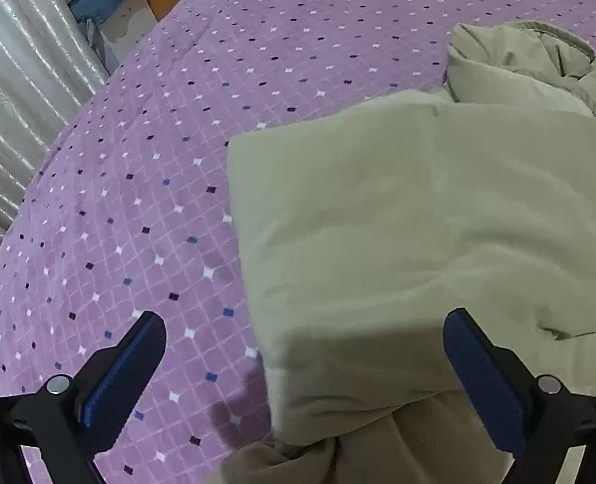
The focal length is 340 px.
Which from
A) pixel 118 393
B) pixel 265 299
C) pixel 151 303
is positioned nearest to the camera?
pixel 118 393

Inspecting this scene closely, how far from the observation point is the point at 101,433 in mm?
64

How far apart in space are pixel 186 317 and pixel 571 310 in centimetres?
26.2

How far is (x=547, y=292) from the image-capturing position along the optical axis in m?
0.145

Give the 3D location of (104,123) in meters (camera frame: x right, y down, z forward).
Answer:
(-0.269, -0.160, 0.397)

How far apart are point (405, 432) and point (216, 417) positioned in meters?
0.137

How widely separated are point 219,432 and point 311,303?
124 millimetres

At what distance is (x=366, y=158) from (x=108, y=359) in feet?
0.539

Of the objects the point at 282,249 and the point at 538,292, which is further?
the point at 282,249

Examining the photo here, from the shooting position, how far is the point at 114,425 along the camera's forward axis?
7.1 centimetres

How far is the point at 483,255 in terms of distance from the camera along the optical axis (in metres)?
0.159

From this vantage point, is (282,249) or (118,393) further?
(282,249)

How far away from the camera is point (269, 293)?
197 millimetres

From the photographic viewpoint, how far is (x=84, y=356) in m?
0.252

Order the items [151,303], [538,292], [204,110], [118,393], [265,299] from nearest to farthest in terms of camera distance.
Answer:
[118,393] < [538,292] < [265,299] < [151,303] < [204,110]

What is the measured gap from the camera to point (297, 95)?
339mm

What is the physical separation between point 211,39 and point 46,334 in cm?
45.6

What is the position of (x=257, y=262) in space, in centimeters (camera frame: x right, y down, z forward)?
(-2.5, 1.2, 20.8)

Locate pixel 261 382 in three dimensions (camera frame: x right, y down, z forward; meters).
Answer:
(-0.025, 0.099, 0.223)

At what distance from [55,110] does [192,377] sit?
49.93 inches

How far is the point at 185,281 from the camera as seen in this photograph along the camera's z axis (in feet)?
0.874

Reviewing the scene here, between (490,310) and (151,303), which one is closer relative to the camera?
(490,310)

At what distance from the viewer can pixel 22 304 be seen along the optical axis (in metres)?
0.293
